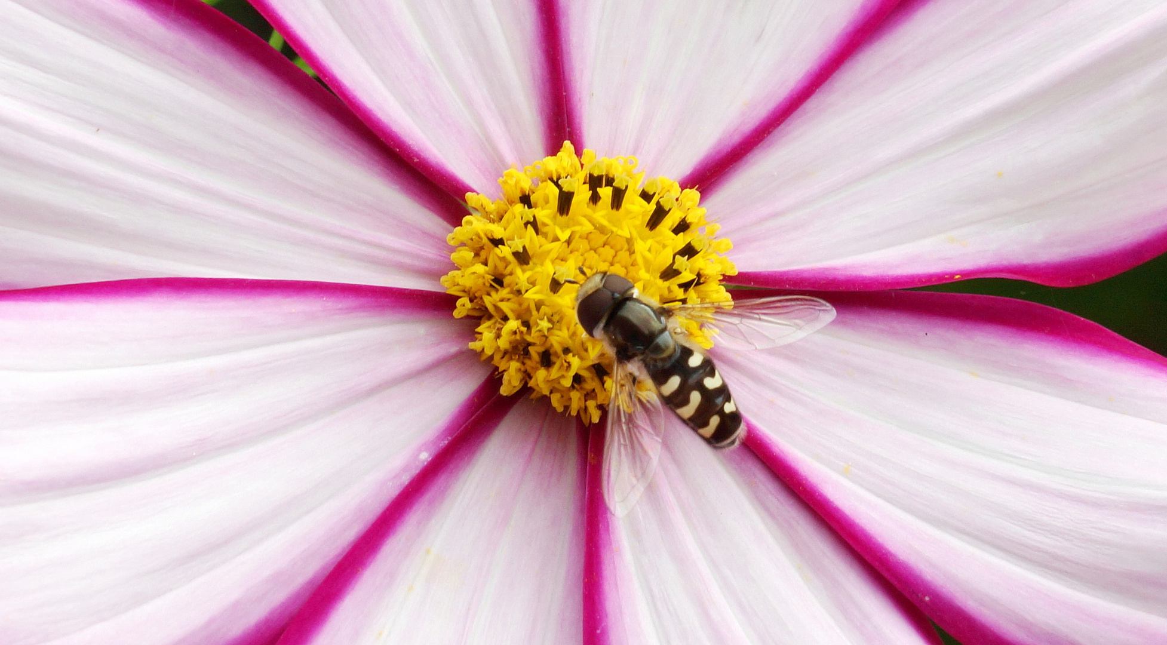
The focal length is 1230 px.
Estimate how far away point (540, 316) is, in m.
0.064
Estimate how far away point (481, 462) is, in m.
0.064
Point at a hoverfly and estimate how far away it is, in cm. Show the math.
Pixel: (676, 369)
Opposite edges: (604, 446), (809, 297)
Size in the image = √((809 - 604)² + (446 - 297)²) = 253 px
True size ≈ 1.3 cm
Distance from the camera = focal length · true size / size in the image = 1230 · 1.3 / 253 = 6.3 cm
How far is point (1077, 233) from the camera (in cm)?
6.6
